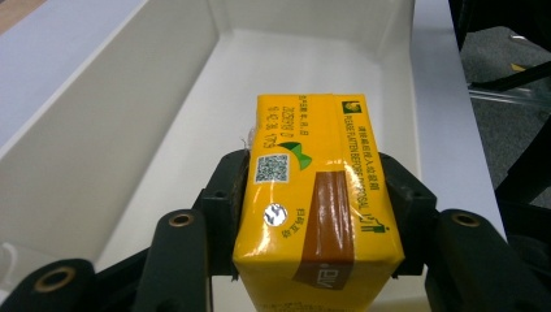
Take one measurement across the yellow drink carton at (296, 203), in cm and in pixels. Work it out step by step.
Physical size ~ 4.0 cm
Endpoints: (243, 203), (389, 203)
Apparent size = 389 - 243 = 146 px
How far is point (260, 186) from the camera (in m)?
0.082
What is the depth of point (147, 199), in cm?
19.8
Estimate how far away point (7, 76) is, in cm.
27.5
